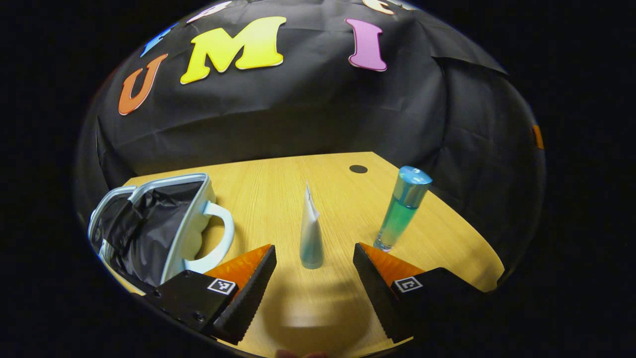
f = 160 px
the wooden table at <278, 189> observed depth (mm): 340
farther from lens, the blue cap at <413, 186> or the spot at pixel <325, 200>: spot at pixel <325, 200>
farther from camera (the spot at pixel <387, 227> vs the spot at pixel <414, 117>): spot at pixel <414, 117>
